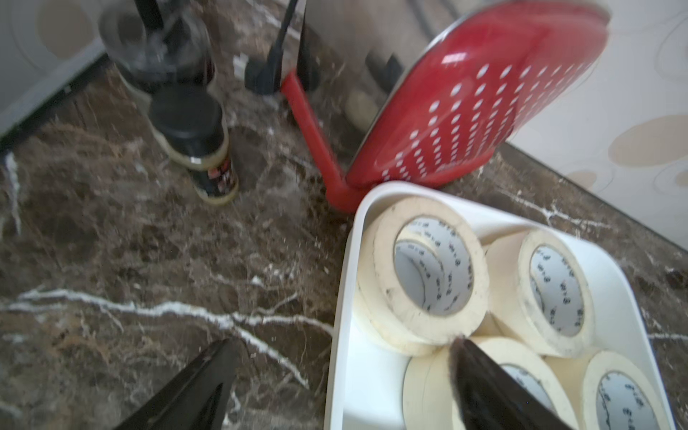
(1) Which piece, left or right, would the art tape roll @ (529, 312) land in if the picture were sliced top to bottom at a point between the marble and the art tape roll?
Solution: right
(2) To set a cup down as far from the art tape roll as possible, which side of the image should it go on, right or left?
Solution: left
